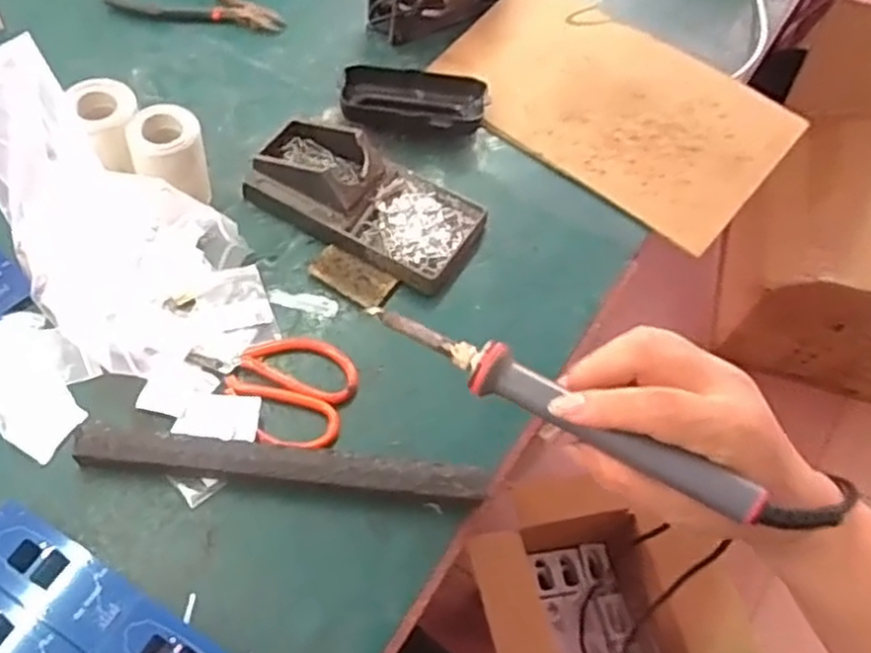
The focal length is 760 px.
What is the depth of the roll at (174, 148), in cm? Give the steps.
Opposite edges: (141, 109), (209, 204)
Real size across the line of sight ≈ 8.1 cm
Size in pixels = sqrt((209 - 141)^2 + (204 - 109)^2) = 117 px
Distance = focal length * real size / size in pixels = 760 * 8.1 / 117 = 52.6 cm
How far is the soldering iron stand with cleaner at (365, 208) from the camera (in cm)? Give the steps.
Opposite edges: (265, 145), (469, 261)
Real size across the line of sight ≈ 16.5 cm
Size in pixels = sqrt((469 - 265)^2 + (261 - 145)^2) = 235 px
Distance = focal length * real size / size in pixels = 760 * 16.5 / 235 = 53.4 cm
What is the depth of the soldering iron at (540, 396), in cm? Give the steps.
Opposite edges: (374, 312), (764, 508)
Real size across the line of sight ≈ 20.6 cm
Size in pixels = sqrt((764 - 374)^2 + (508 - 312)^2) = 436 px
Distance = focal length * real size / size in pixels = 760 * 20.6 / 436 = 35.9 cm
